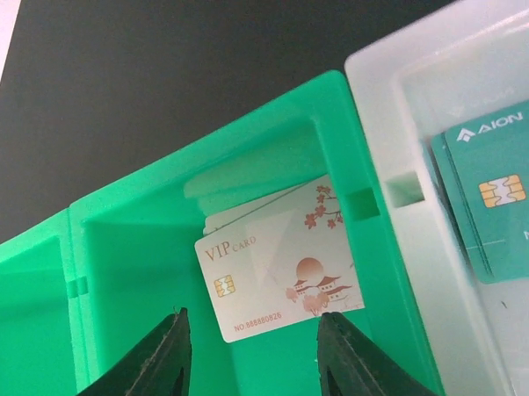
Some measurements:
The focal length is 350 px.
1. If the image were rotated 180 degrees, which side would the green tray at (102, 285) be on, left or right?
Right
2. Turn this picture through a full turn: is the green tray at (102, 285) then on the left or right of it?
Left
